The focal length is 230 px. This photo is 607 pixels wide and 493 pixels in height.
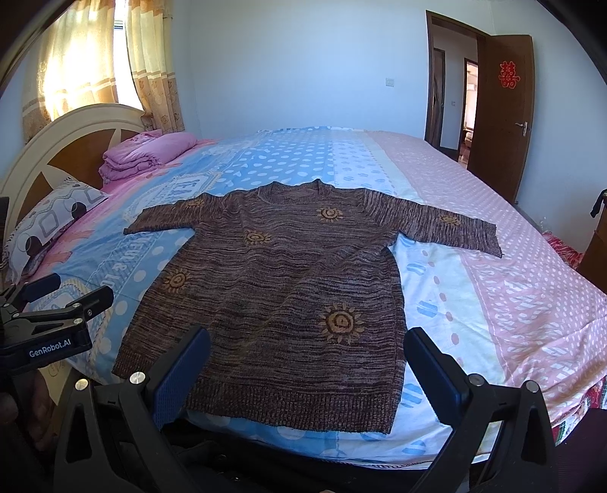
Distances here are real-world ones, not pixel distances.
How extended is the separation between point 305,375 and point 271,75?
2.519m

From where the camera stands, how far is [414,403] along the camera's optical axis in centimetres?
19.9

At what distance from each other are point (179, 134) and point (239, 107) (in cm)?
113.2

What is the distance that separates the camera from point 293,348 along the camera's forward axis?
0.821 feet

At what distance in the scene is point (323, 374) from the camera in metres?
0.229

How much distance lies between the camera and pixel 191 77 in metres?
1.662

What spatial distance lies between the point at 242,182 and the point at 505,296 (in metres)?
0.695

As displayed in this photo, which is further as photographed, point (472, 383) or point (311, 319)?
point (311, 319)

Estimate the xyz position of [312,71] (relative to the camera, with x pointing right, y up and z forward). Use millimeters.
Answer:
(64, 1854, 1718)

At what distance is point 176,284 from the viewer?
0.323 meters

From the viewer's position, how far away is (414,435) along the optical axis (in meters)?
0.174

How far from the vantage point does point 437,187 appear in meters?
0.572

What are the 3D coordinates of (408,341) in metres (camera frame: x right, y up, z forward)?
(0.048, -0.038, 0.099)

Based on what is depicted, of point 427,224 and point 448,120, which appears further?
point 448,120

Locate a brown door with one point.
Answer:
(505,125)

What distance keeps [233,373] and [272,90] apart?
247.2 cm

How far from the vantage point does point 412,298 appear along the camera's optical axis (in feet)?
0.949
